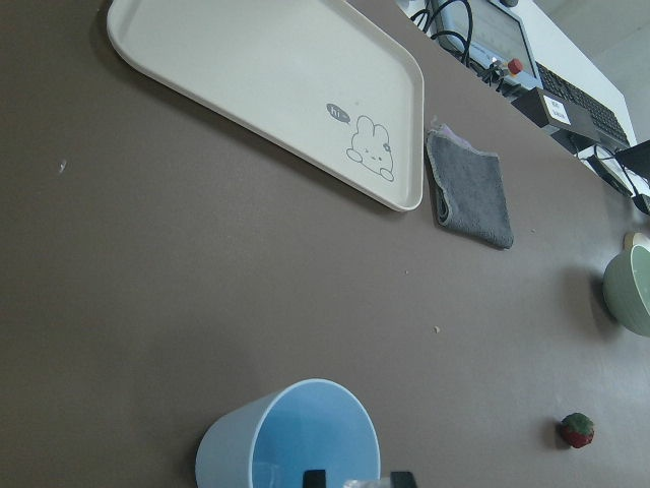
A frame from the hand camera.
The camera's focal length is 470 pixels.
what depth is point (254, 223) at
0.349m.

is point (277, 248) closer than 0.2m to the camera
No.

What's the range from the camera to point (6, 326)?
0.236m.

